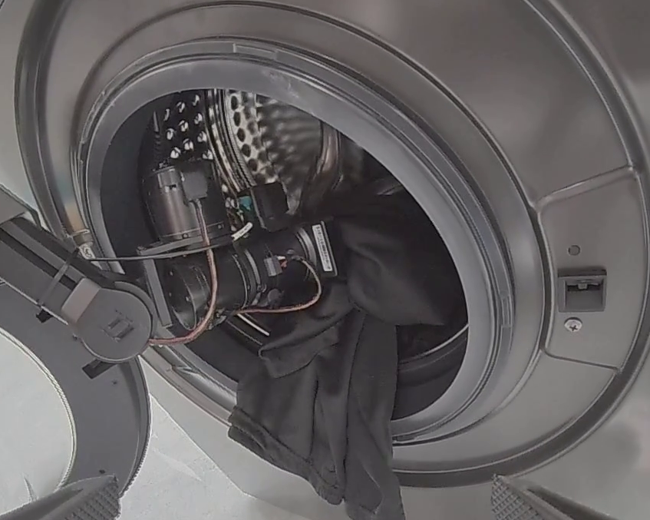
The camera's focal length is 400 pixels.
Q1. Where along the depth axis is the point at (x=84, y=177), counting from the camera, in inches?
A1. 10.4

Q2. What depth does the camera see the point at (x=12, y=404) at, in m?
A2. 0.297

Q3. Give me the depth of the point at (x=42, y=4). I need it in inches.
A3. 6.9

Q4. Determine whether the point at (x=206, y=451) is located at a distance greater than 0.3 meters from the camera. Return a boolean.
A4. True

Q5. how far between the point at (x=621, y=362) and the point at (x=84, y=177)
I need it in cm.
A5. 35.5

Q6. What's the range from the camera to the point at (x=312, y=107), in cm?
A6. 16.4

